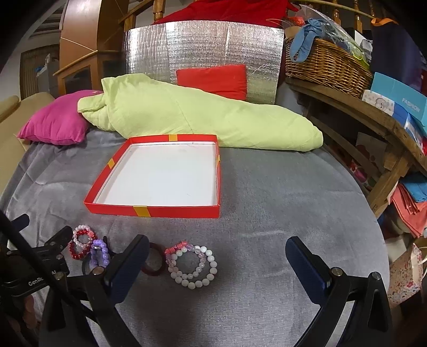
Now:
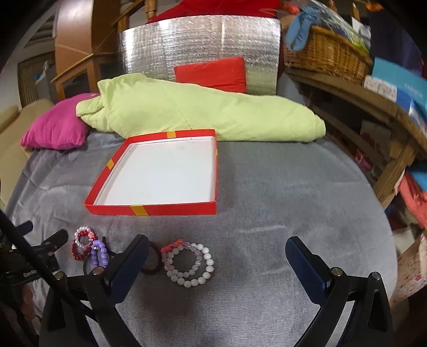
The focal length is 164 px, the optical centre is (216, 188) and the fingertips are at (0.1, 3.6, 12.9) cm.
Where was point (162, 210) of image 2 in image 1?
[165, 212]
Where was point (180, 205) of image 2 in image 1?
[183, 207]
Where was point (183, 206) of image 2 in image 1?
[186, 208]
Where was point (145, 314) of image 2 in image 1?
[147, 315]
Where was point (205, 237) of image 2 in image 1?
[208, 240]
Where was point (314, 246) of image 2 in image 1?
[311, 251]
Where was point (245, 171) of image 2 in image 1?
[245, 178]
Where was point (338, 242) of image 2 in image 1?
[334, 248]
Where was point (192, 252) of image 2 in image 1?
[195, 254]
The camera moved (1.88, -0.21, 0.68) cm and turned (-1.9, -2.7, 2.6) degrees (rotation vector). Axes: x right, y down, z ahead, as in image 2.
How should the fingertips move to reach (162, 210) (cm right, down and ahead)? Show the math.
In image 1: (165, 212)
Lens distortion: small
Corrected for the turn = (165, 212) rotated by (1.9, 2.7, -2.6) degrees = (175, 208)
Parallax in x = 175 - 162 = 13 px
Pixels from centre = 175 - 216 = -41 px
Depth = (focal length * move right - pixels from centre * move ahead) / parallax = (164 * 1.88 - (-41) * 0.68) / 13 = (308.32 - (-27.88)) / 13 = 336.2 / 13 = 25.9 cm
Right of the camera ~ -8.8 cm
Down from the camera ~ 3.6 cm
From the fingertips = (right, down, depth) - fingertips = (-8.8, 3.6, 25.9) - (0.1, 3.6, 12.9) = (-8.9, 0.0, 13.0) cm
Would closing now pinch that exact spot? no
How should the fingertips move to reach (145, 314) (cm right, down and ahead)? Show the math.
In image 1: (147, 315)
Lens distortion: too large to triangulate
Depth ~ 14.8 cm
Right of the camera ~ -9.1 cm
Down from the camera ~ 16.1 cm
From the fingertips = (right, down, depth) - fingertips = (-9.1, 16.1, 14.8) - (0.1, 3.6, 12.9) = (-9.2, 12.5, 1.9) cm
Would closing now pinch that exact spot? no
